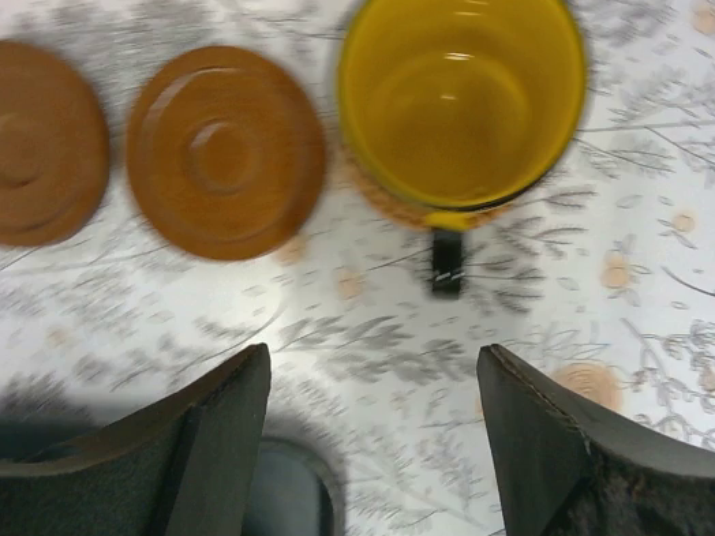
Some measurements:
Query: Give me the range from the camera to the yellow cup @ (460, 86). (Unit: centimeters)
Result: About 26.4 centimeters.
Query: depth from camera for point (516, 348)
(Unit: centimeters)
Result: About 27.6 centimeters.
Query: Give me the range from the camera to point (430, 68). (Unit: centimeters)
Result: About 26.1 centimeters.
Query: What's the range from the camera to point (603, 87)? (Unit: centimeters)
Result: About 26.4 centimeters.
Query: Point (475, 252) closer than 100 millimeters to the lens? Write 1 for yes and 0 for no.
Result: 0
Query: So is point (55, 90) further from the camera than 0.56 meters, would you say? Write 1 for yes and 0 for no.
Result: 0
